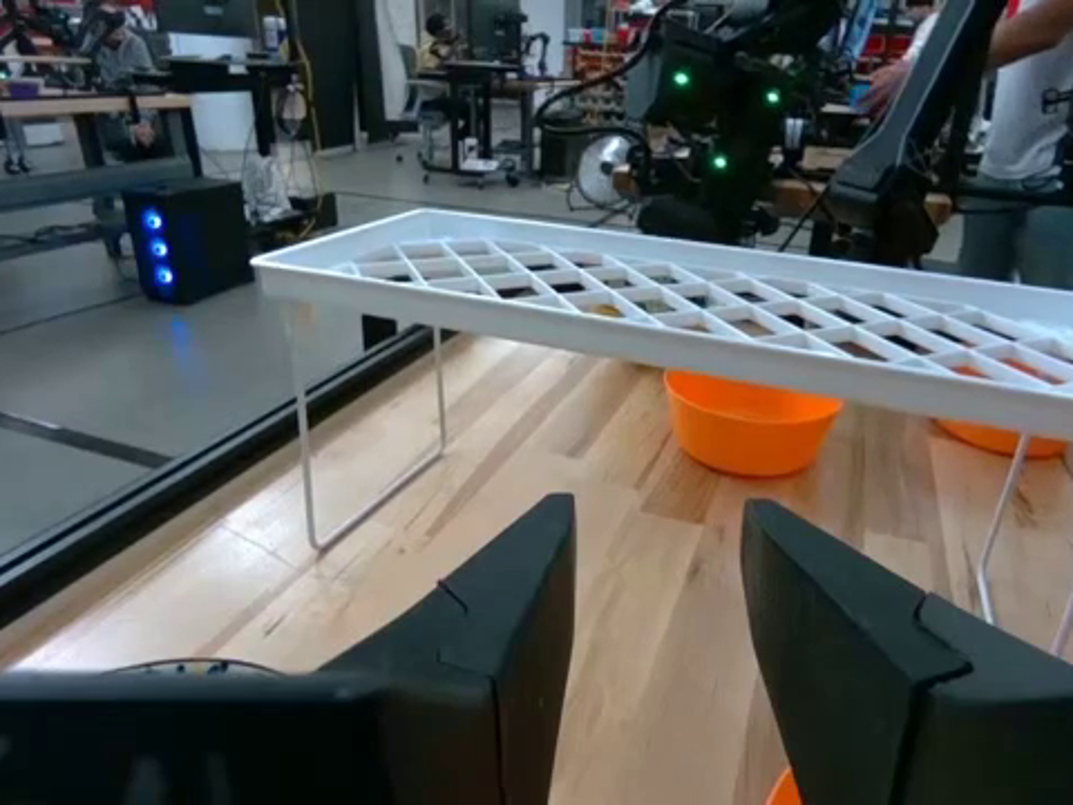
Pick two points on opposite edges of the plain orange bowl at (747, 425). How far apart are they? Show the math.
Actual size ≈ 9.6 cm
Edge pixels: (671, 416), (820, 442)
Size in pixels = √((820 - 671)² + (442 - 416)²) = 151 px
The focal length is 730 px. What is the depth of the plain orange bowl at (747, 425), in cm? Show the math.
Depth = focal length · actual size / size in pixels = 730 · 9.6 / 151 = 46.4 cm
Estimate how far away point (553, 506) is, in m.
0.100
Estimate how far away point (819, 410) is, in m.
0.504
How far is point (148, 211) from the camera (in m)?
2.976
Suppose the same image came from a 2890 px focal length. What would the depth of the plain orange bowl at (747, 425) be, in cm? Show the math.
Depth = focal length · actual size / size in pixels = 2890 · 9.6 / 151 = 183.7 cm
